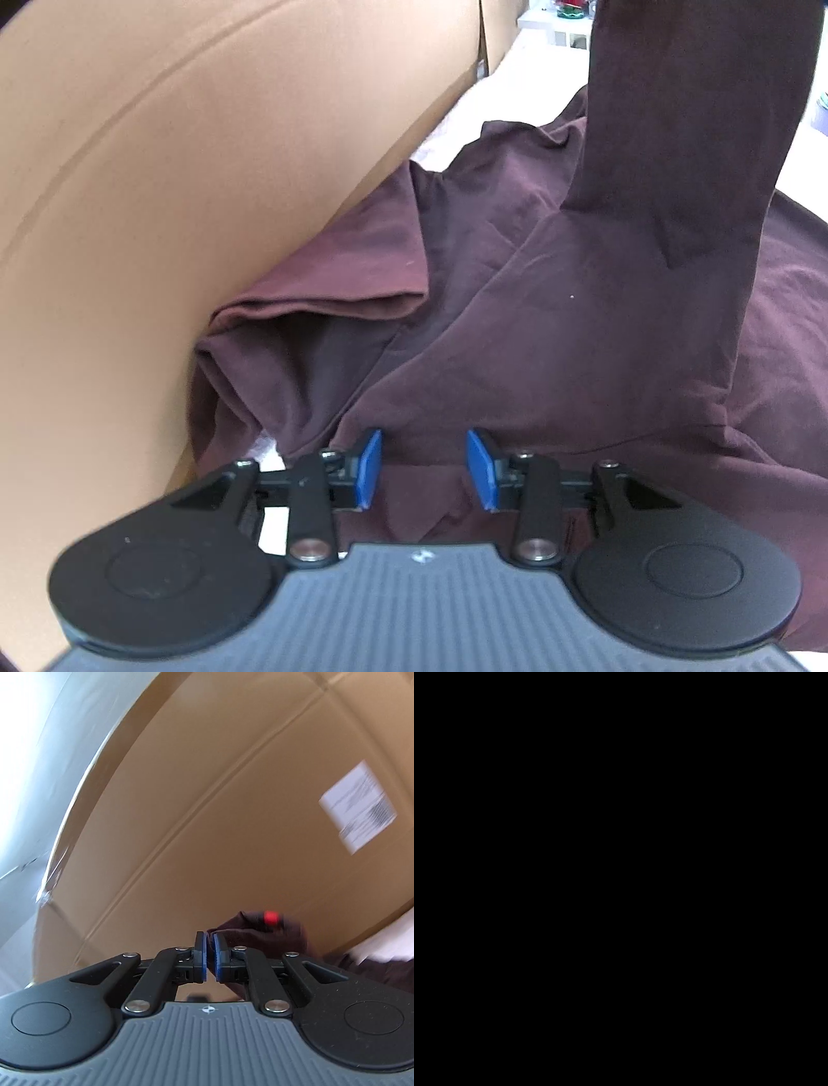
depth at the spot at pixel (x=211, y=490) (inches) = 3.2
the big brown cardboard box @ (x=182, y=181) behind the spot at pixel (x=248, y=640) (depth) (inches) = 3.2
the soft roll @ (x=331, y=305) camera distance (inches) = 6.3
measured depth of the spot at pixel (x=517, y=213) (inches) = 7.6
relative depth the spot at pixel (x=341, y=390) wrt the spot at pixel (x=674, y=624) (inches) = 5.1
